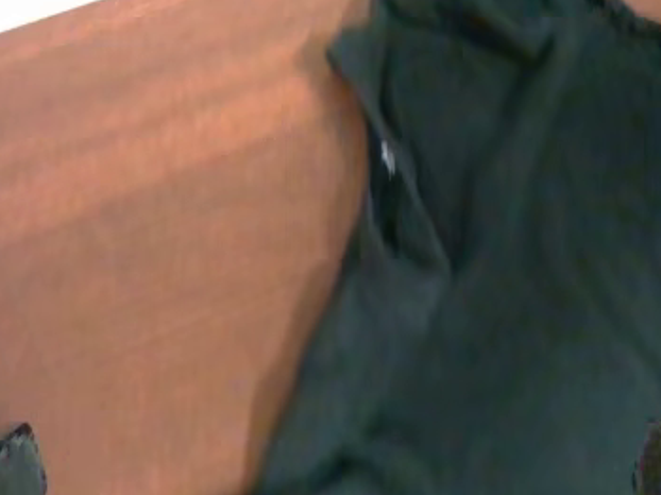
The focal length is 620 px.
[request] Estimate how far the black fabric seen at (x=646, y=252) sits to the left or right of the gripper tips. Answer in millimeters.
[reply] right 182
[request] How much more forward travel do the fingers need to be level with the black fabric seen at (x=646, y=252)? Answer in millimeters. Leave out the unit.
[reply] 256
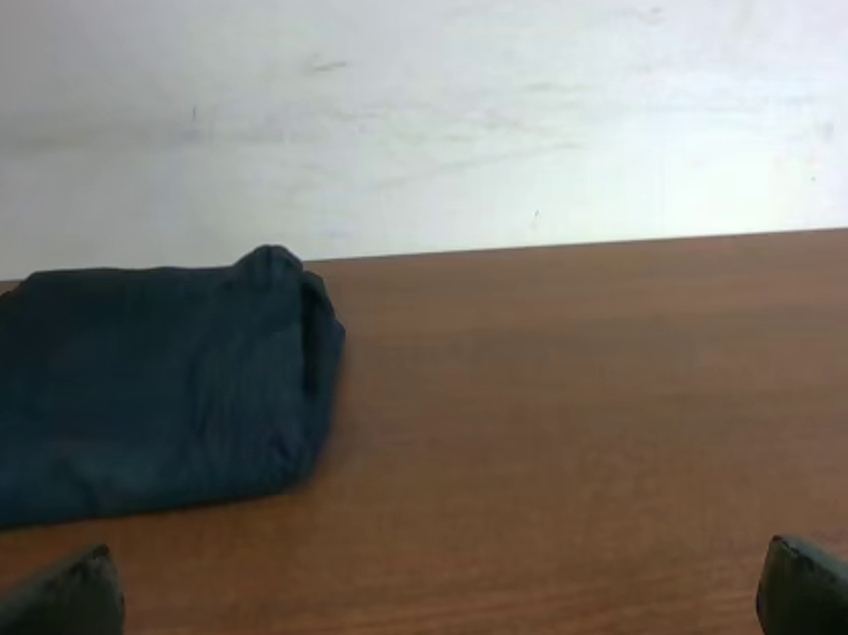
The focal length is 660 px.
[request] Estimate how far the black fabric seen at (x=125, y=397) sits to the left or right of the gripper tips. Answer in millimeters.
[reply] left 180
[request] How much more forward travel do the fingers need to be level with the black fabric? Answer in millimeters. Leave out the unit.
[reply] 246
